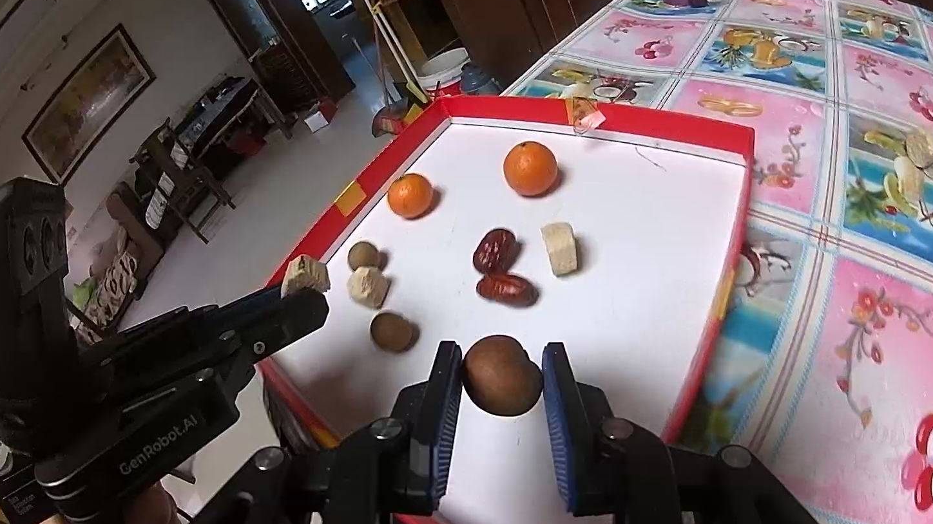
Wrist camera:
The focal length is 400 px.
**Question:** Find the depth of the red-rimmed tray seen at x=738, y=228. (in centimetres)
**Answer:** 16.7 cm

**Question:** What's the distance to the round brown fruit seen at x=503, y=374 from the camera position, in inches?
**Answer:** 4.3 in

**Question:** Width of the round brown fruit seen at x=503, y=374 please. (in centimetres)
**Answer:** 2.2 cm

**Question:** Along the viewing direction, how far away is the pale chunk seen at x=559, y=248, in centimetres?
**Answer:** 18.8 cm

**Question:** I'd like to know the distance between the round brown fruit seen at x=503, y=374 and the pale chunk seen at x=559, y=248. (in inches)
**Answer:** 3.6 in

